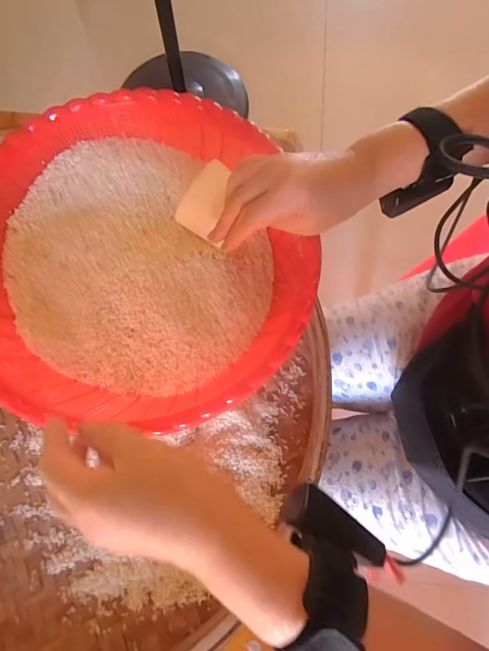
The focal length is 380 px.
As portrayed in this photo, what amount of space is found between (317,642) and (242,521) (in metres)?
0.067

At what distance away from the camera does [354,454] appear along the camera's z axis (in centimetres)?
45.4

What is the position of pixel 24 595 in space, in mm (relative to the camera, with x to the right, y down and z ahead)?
(-230, 283, 406)

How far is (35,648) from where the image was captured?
39.7 cm

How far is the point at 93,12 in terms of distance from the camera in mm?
1187

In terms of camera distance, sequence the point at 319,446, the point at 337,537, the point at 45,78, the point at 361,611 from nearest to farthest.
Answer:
1. the point at 361,611
2. the point at 337,537
3. the point at 319,446
4. the point at 45,78

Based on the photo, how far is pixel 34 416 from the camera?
32.9 cm

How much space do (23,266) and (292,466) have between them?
14.64 inches

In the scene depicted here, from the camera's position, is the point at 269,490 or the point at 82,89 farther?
the point at 82,89

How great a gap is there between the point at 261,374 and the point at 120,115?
0.328 meters

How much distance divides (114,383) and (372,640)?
1.075 ft

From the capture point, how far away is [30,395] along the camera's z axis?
1.137 ft

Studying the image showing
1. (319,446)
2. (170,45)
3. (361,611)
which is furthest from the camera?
(170,45)

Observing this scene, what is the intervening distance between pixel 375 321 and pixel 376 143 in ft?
0.695

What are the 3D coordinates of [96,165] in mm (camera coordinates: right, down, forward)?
(-168, -182, 438)

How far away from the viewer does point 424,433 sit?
0.348 m

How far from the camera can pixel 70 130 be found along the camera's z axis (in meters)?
0.425

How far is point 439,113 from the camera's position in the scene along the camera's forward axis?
323 mm

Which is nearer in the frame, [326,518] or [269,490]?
[326,518]

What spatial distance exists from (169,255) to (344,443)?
1.009 feet

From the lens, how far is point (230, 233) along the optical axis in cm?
34.6

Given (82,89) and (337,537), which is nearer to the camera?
(337,537)

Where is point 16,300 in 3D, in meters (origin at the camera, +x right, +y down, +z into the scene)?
(-0.248, -0.027, 0.421)
